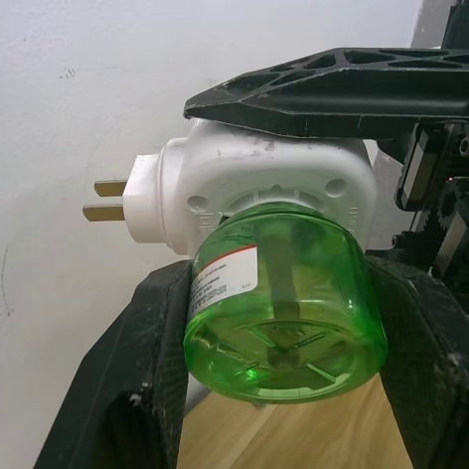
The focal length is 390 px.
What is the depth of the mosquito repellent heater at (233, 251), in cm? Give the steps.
Real span ≈ 6.3 cm
Edge pixels: (225, 125), (244, 399)
Span in pixels = √((244 - 225)² + (399 - 125)²) = 275 px
Depth = focal length × real span / span in pixels = 390 × 6.3 / 275 = 8.9 cm
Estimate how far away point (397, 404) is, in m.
0.074
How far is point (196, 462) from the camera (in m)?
0.275
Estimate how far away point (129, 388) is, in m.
0.056
